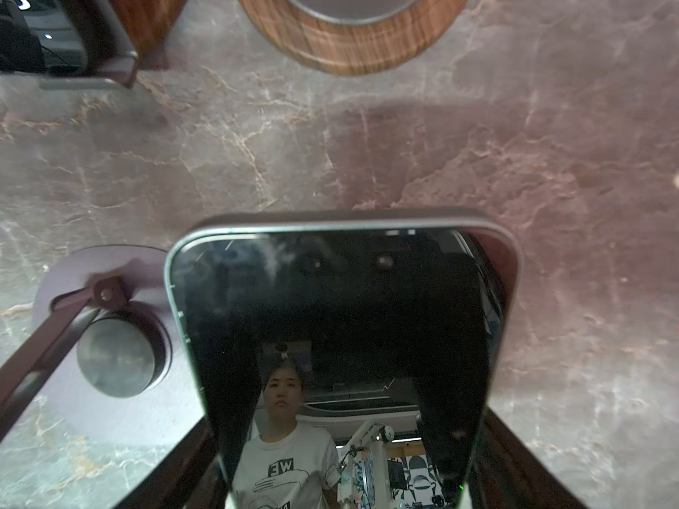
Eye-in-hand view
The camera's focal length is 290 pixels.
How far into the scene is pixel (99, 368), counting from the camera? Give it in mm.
119 millimetres
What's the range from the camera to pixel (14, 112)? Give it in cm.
11.1 centimetres
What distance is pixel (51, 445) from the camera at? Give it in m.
0.131 metres
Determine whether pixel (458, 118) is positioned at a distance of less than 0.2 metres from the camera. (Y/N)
Y
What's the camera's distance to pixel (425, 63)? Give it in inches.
4.1 inches
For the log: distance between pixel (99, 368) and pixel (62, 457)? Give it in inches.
2.0 inches
